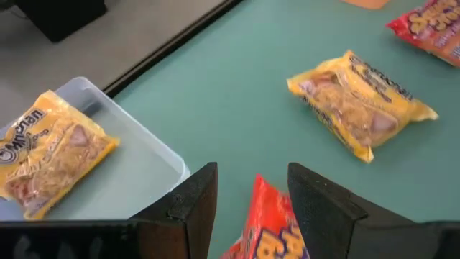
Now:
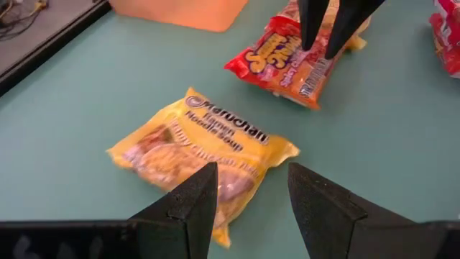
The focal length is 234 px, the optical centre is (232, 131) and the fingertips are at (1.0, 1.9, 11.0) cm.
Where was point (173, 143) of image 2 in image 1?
[338, 84]
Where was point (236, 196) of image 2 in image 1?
[381, 131]
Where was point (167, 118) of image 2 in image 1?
[332, 67]
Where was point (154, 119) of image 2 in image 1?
[322, 65]
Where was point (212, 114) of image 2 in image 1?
[370, 71]
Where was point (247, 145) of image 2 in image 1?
[396, 100]
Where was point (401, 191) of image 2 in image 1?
out of view
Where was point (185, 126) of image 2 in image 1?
[347, 74]
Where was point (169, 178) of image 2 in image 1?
[334, 105]
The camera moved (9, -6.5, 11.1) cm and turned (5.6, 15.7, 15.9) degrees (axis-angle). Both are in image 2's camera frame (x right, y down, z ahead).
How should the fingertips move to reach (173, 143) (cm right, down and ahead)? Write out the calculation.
Match in image 1: (338, 84)
Lens distortion: small
With the camera's turn undone = (338, 84) rotated by (-5.6, -15.7, -15.9) degrees = (255, 93)
Disparity in x = 255 − 173 = 82 px
Pixels from centre = 255 − 232 = 23 px
Depth = (focal length × move right − pixels from centre × move ahead) / disparity = (234 × 9 − 23 × 11.1) / 82 = (2106 − 255.3) / 82 = 1850.7 / 82 = 22.6 cm
Right of the camera = (x − centre x) × depth / focal length = (173 − 232) × 22.6 / 234 = -5.7 cm
Down from the camera = (y − centre y) × depth / focal length = (143 − 131) × 22.6 / 234 = 1.2 cm
Offset = (right, down, depth) − fingertips = (-5.7, 1.2, 22.6) − (1.0, 1.9, 11.0) = (-6.7, -0.7, 11.6) cm
Would the fingertips close on that exact spot? no
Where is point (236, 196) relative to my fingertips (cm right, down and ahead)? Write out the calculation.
Match in image 1: (381, 131)
Lens distortion: small
With the camera's turn undone = (381, 131) rotated by (-5.6, -15.7, -15.9) degrees = (301, 125)
Disparity in y = 125 − 196 = -71 px
Pixels from centre = 125 − 131 = -6 px
Depth = (focal length × move down − pixels from centre × move ahead) / disparity = (234 × (-6.5) − (-6) × 11.1) / (-71) = (-1521 − (-66.6)) / (-71) = -1454.4 / (-71) = 20.5 cm
Right of the camera = (x − centre x) × depth / focal length = (236 − 232) × 20.5 / 234 = 0.4 cm
Down from the camera = (y − centre y) × depth / focal length = (196 − 131) × 20.5 / 234 = 5.7 cm
Offset = (right, down, depth) − fingertips = (0.4, 5.7, 20.5) − (1.0, 1.9, 11.0) = (-0.6, 3.8, 9.5) cm
Would the fingertips close on that exact spot? no
